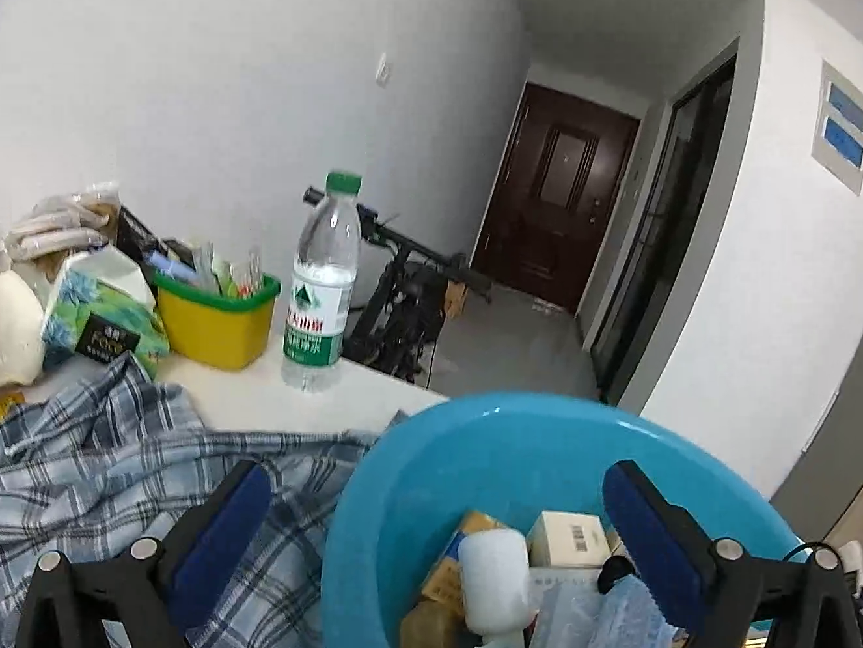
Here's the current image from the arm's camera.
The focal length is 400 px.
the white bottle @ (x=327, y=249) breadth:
61 millimeters
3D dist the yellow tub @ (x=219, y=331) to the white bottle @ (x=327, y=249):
149 millimeters
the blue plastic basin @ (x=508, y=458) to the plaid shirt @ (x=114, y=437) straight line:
330 millimeters
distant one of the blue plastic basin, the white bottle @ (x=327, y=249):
The white bottle
